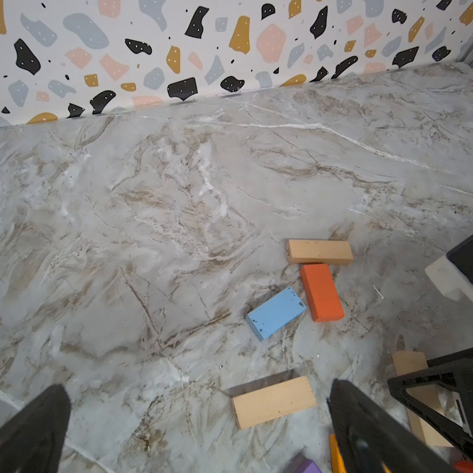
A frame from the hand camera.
Q: If I widen the canvas only on the side where the tan plank at <285, 398> lies relative to the gripper, do I extend the left or right edge?
A: Right
Q: Using clock directions with 12 straight ahead, is the orange block at <324, 302> nearer 9 o'clock or 3 o'clock for someone in front of the camera facing it?
A: 9 o'clock
Q: If this photo were printed across a two-page spread, which page would the orange block at <324, 302> be on, left or right?
A: Right
